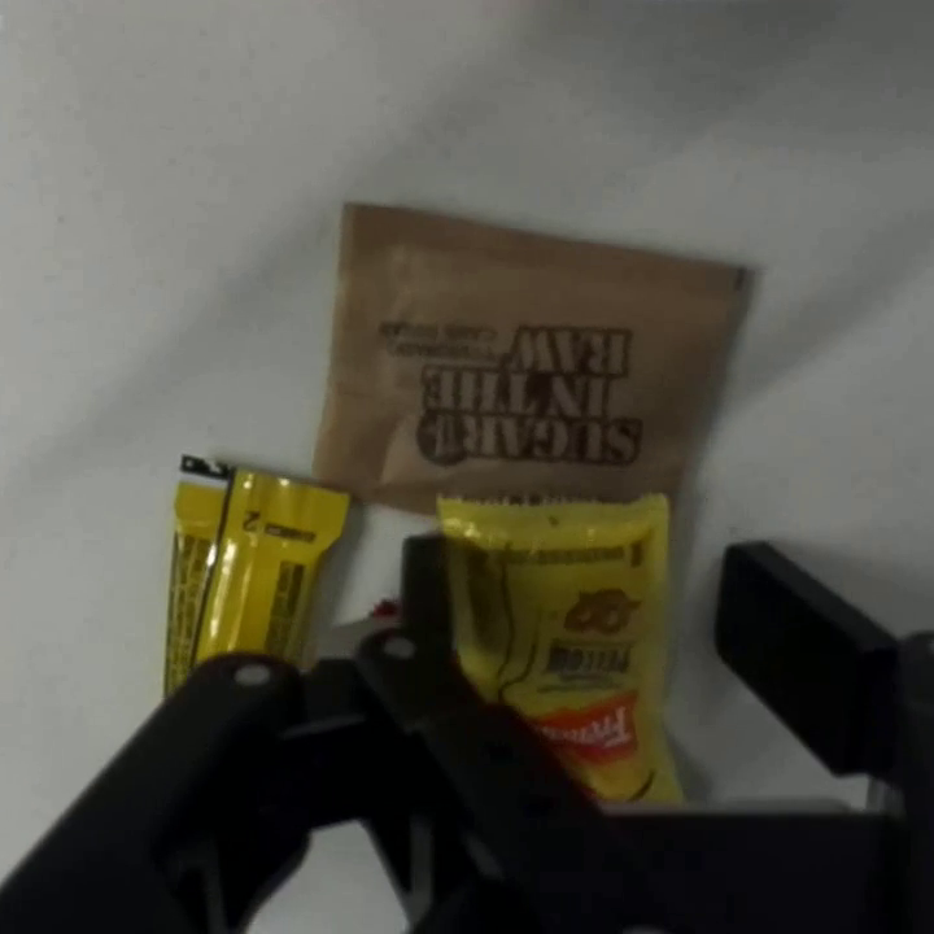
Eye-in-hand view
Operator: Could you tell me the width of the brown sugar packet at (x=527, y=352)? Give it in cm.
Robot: Around 4.3 centimeters.
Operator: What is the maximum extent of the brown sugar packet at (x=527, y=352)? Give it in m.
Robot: Around 0.063 meters.
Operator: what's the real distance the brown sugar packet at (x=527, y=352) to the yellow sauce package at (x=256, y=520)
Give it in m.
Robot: Around 0.055 meters.
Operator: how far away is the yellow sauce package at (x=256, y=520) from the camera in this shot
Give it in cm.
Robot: Around 16.7 centimeters.
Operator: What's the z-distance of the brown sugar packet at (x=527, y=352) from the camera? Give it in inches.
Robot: Around 6.2 inches.
